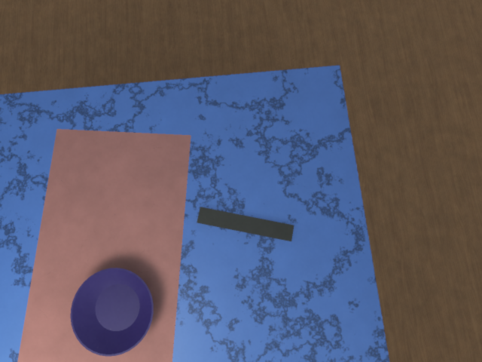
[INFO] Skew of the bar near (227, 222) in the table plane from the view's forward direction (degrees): 79
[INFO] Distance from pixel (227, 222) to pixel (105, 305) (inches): 10.6
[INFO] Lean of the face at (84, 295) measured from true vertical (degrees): 52
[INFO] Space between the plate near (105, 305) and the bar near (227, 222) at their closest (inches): 5.4
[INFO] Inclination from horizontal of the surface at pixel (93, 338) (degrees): 38
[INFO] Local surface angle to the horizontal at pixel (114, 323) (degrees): 0
